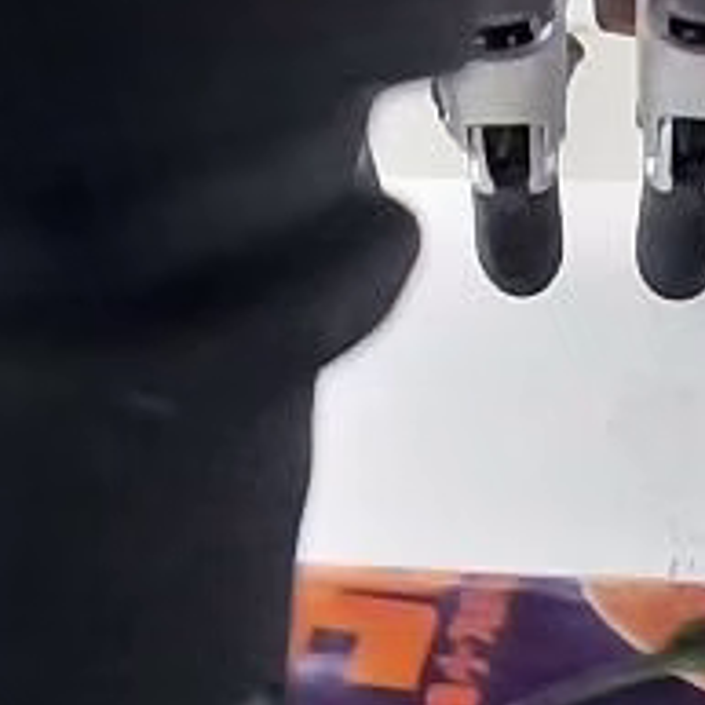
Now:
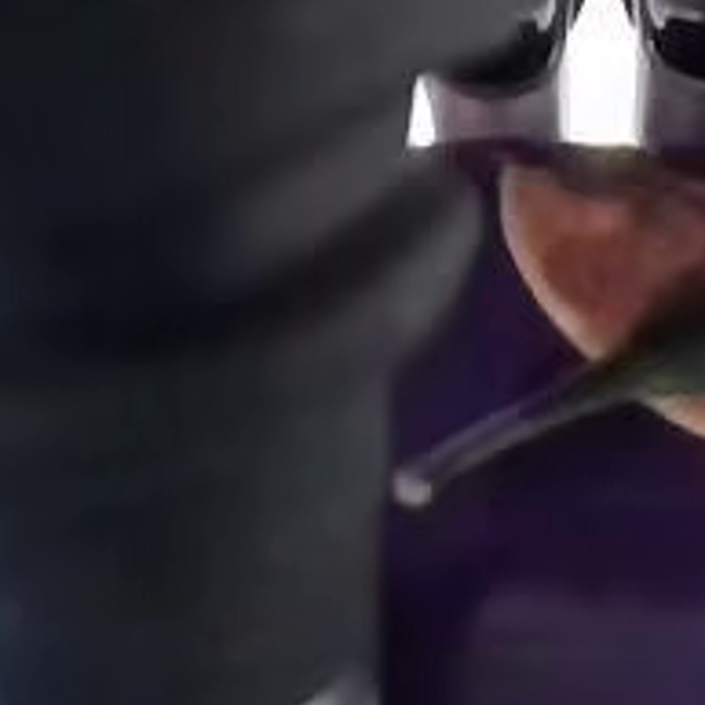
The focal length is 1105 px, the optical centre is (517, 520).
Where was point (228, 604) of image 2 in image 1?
on the gripper
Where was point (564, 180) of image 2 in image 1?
moved
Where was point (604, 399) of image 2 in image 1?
moved
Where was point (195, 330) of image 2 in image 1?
on the gripper
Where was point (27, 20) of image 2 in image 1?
on the gripper
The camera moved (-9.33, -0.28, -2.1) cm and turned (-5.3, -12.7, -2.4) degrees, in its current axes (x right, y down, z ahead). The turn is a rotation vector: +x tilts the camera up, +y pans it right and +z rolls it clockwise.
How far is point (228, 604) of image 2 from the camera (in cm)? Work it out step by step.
Same point in image 1: it moves with the camera, so can't triangulate
Estimated depth ≈ 6.0 cm
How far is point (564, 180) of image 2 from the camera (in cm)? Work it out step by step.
Same point in image 1: it moved, so can't triangulate
Estimated depth ≈ 9.3 cm
